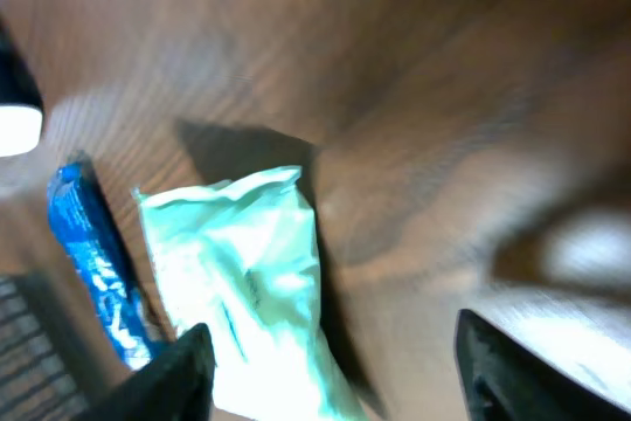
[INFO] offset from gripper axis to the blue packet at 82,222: 6.8 in left, then 1.9 in down
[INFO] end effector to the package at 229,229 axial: 1.8 in
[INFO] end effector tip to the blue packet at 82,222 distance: 9.6 in
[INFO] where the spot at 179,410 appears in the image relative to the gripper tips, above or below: below
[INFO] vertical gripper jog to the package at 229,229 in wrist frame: 0.4 in up
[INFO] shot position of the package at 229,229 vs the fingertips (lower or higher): higher
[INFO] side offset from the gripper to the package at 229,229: 1.3 in left
